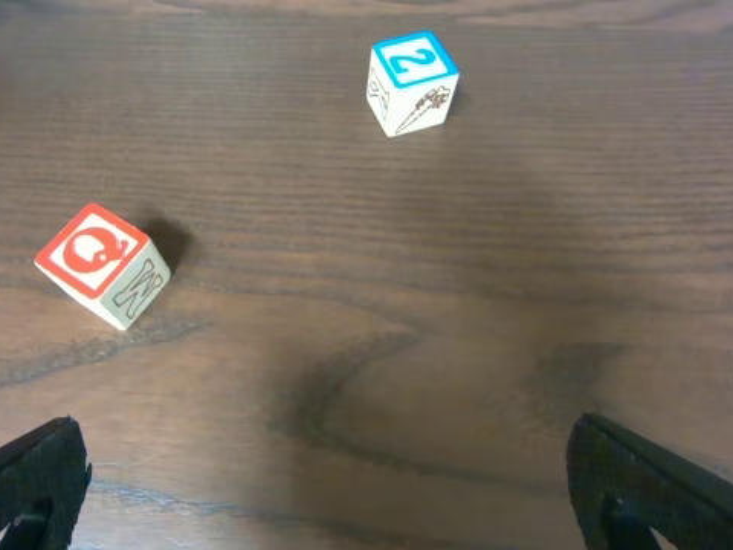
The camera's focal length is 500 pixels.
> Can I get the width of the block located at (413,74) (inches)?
1.6 in.
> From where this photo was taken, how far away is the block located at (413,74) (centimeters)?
20.8 cm.
